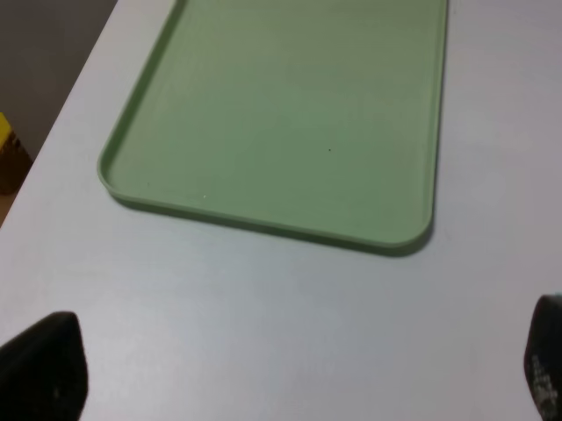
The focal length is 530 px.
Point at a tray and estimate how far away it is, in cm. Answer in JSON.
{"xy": [277, 116], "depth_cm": 44.5}
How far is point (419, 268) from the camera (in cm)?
37.1
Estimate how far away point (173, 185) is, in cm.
40.5
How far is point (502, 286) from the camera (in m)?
0.36
